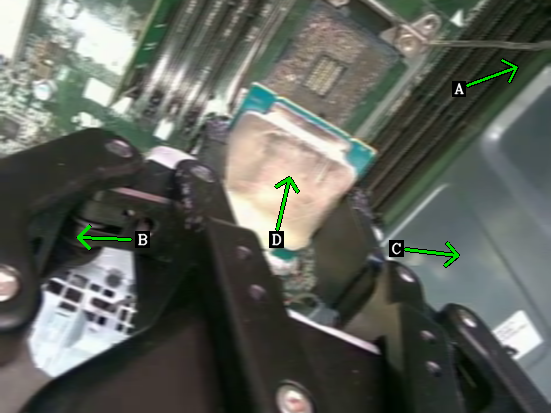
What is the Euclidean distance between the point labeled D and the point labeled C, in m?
0.126 m
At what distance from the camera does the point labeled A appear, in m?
0.234 m
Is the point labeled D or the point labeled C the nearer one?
the point labeled D
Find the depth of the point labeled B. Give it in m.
0.094 m
